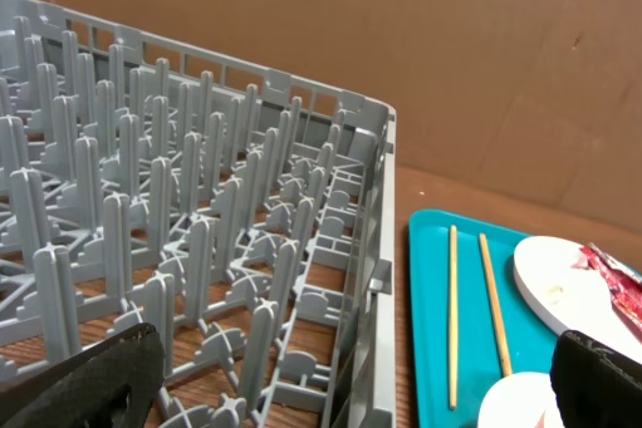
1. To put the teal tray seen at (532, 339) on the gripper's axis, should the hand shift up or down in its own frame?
Move down.
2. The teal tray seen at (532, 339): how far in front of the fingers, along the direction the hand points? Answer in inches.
7.8 in or so.
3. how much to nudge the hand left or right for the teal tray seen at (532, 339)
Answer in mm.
Something like 153 mm right.
